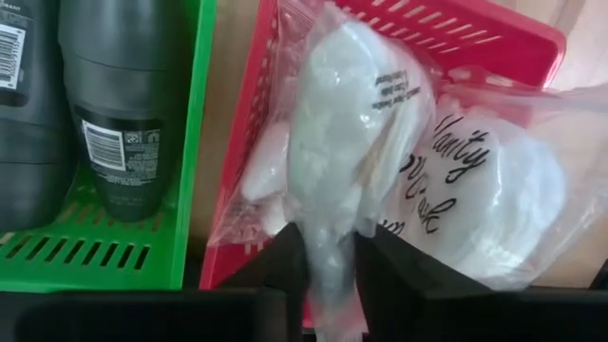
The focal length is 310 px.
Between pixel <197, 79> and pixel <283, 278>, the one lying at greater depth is pixel <197, 79>.
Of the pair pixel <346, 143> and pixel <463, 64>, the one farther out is pixel <463, 64>.
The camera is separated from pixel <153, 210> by 15.8 cm.
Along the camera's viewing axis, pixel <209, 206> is 17.5 cm out.
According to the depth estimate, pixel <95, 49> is 10.7 cm from the camera.
